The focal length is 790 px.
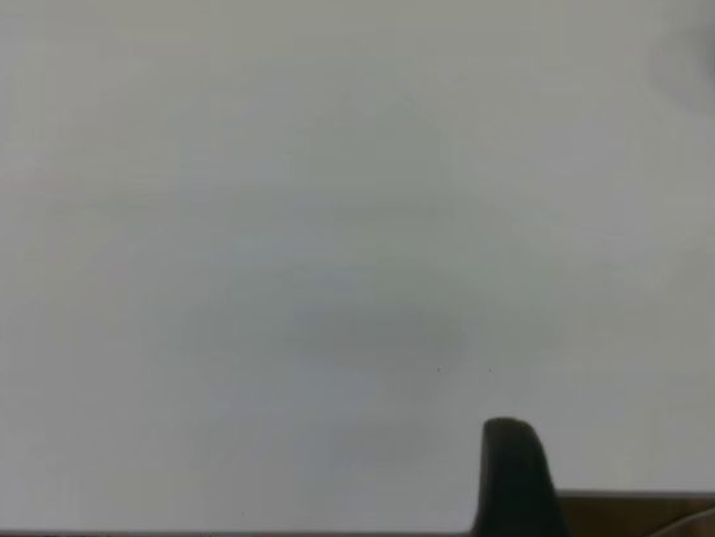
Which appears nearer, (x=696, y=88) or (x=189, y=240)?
(x=189, y=240)

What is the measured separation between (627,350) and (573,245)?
78mm

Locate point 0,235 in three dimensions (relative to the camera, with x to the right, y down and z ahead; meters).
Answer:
(-0.233, -0.021, 0.533)

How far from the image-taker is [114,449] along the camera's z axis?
1.527ft

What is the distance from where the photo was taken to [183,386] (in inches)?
18.97

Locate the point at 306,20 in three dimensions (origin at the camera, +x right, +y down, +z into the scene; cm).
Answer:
(-3.8, -18.9, 61.3)

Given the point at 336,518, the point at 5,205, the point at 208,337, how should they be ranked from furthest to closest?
the point at 5,205
the point at 208,337
the point at 336,518

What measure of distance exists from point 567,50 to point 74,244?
1.241 feet

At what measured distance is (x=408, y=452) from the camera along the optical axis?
1.509 feet

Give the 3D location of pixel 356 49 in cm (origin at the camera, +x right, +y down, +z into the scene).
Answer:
(0.0, -16.4, 60.0)

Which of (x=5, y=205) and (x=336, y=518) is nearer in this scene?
(x=336, y=518)

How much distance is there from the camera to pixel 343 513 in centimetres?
44.5

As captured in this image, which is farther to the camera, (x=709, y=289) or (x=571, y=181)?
(x=571, y=181)

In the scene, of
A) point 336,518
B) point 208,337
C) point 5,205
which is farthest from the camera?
point 5,205

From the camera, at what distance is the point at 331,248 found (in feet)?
1.72

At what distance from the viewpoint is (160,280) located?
0.52m

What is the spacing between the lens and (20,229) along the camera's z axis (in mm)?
534

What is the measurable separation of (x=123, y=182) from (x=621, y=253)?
1.109 ft

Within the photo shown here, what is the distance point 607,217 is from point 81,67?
39.1 cm

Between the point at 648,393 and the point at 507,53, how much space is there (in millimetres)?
273

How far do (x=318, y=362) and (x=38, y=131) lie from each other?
26.5cm

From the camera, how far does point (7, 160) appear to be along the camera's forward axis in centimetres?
56.0

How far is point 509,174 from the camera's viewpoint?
0.55 meters
